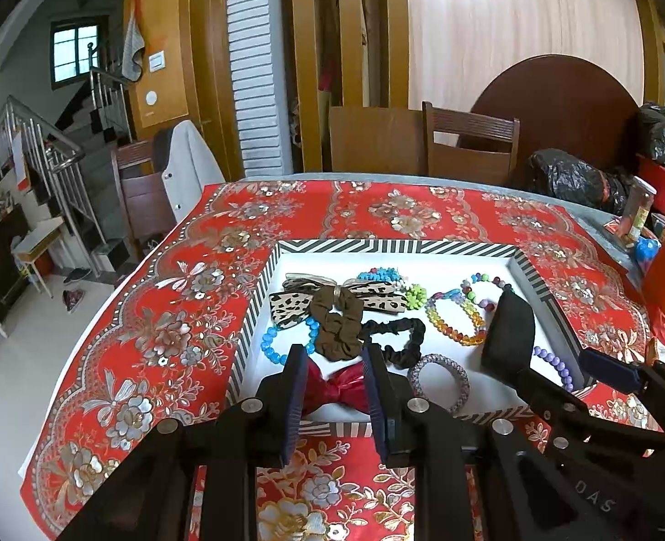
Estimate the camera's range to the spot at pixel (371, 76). Approximately 931mm.
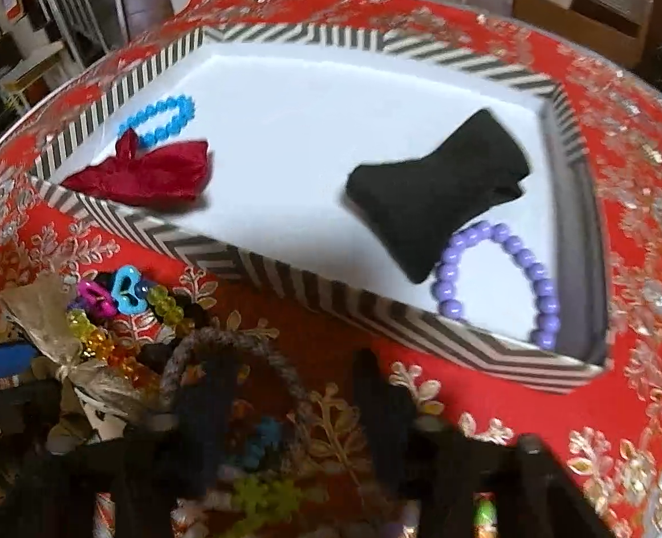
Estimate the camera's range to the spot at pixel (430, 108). Approximately 226mm.
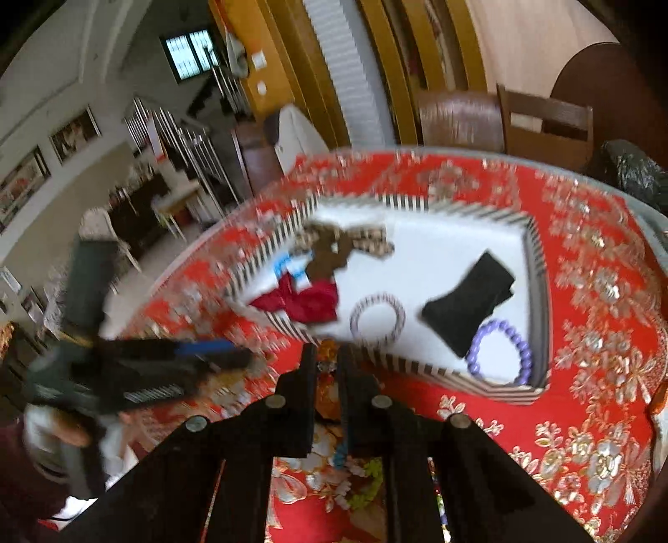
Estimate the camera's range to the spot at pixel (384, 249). Approximately 294mm.
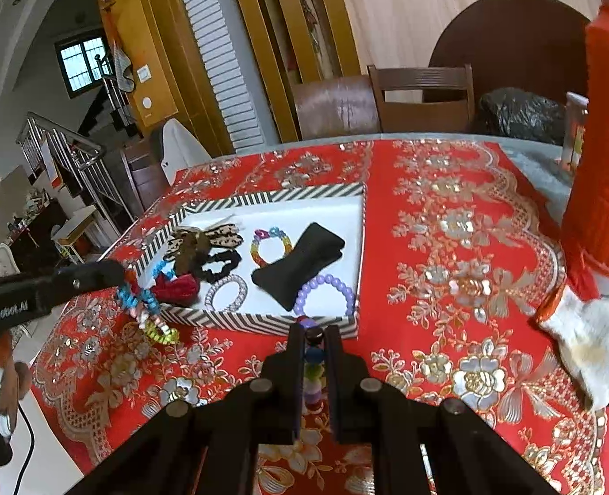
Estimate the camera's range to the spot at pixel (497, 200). Approximately 330mm.
